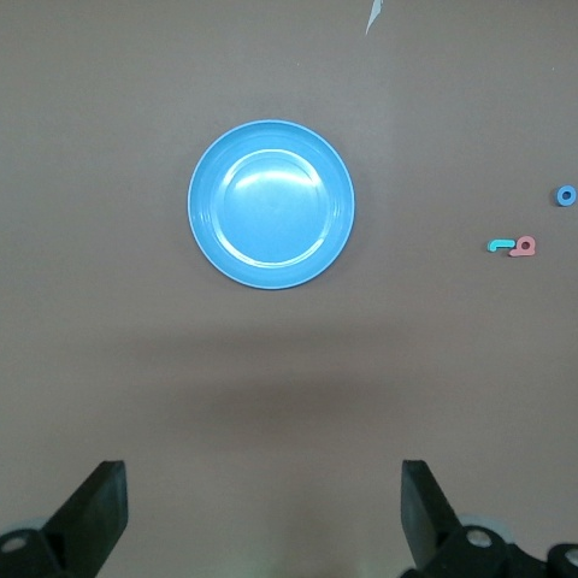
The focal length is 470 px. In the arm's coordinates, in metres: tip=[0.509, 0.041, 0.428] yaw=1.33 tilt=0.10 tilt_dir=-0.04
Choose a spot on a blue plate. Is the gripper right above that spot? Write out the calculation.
Blue plate: pixel (271, 207)
Where the gripper would land: (279, 281)
Error right in the picture ≈ -0.008 m
Error up in the picture ≈ 0.090 m
Picture right, in the arm's axes = (cos(yaw), sin(yaw)) = (cos(1.33), sin(1.33)) = (0.238, 0.971)
Picture up, in the arm's axes = (-sin(yaw), cos(yaw)) = (-0.971, 0.238)
Move = error right · picture right + error up · picture up = -0.008 · (0.238, 0.971) + 0.090 · (-0.971, 0.238) = (-0.089, 0.014) m
Target = tip + move = (0.509, 0.041) + (-0.089, 0.014) = (0.420, 0.055) m
Length of the move = √((-0.089)² + 0.014²) = 0.090 m
Lined up (within 0.02 m)? 0.090 ≥ 0.02, so no
